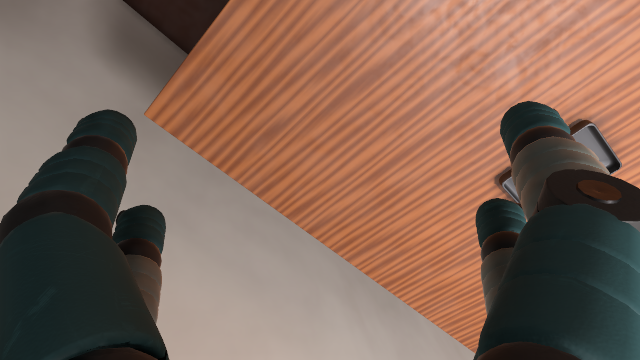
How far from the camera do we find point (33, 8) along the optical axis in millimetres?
817

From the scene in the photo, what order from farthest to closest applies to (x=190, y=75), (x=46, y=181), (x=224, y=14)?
(x=190, y=75) → (x=224, y=14) → (x=46, y=181)

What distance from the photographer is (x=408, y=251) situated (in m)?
0.682

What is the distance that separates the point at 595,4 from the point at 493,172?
0.253 metres

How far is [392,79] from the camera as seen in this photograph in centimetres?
50.7

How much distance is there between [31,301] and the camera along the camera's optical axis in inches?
1.97

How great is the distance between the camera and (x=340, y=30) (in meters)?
0.472

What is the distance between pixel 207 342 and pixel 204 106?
1.256 ft

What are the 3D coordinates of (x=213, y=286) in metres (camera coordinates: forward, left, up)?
(0.691, 0.200, -0.200)

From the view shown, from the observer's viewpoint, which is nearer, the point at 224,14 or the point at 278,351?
the point at 224,14

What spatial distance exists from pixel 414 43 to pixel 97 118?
0.448m

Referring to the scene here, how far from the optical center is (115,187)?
0.288ft

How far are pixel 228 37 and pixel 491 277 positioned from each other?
0.458 meters

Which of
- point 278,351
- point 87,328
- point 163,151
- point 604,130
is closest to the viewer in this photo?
point 87,328

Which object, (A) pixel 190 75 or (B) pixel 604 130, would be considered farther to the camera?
(B) pixel 604 130

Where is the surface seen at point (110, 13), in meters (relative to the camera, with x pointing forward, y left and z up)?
(1.037, 0.590, 0.469)

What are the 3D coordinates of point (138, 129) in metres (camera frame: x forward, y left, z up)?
(0.816, 0.402, 0.112)

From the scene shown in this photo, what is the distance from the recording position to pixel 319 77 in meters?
0.505

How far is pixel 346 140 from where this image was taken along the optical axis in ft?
1.828

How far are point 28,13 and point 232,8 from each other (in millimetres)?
638

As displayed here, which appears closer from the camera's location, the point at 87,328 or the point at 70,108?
the point at 87,328

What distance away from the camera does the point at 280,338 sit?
2.394 feet

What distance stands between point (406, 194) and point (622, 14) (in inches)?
14.31
